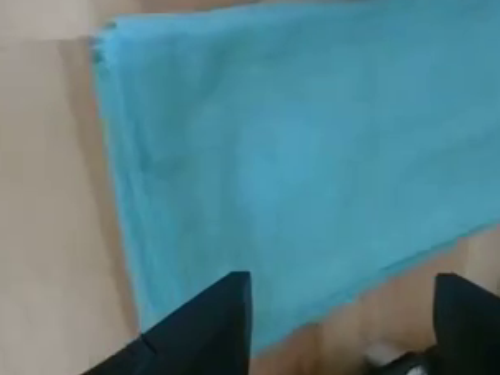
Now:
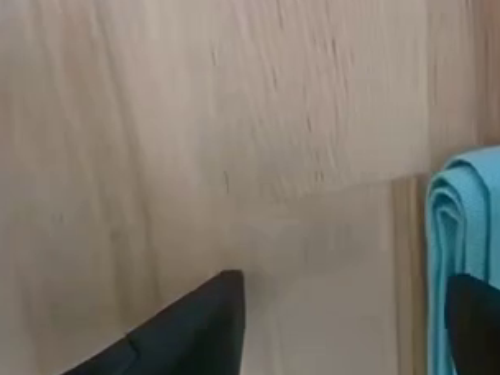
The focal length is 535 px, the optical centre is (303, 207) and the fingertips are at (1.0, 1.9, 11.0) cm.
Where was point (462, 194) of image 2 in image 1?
[110, 51]
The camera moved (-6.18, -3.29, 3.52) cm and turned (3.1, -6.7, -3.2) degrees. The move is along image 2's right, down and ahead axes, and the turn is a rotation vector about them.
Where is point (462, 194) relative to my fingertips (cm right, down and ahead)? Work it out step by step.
Match in image 1: (110, 51)
Lens distortion: small
With the camera's turn undone = (110, 51) rotated by (-3.1, 6.7, 3.2) degrees = (188, 78)
Parallax in x = 188 - 462 = -274 px
Pixels from centre = 188 - 303 = -115 px
Depth = (focal length * move right - pixels from centre * move ahead) / parallax = (535 * (-6.18) - (-115) * 3.52) / (-274) = (-3306.3 - (-404.8)) / (-274) = -2901.5 / (-274) = 10.6 cm
Right of the camera = (x - centre x) * depth / focal length = (462 - 303) * 10.6 / 535 = 3.2 cm
Down from the camera = (y - centre y) * depth / focal length = (194 - 207) * 10.6 / 535 = -0.3 cm
From the fingertips = (right, down, depth) - fingertips = (3.2, -0.3, 10.6) - (1.0, 1.9, 11.0) = (2.2, -2.2, -0.4) cm
If I closed now, would that point be between the fingertips? no
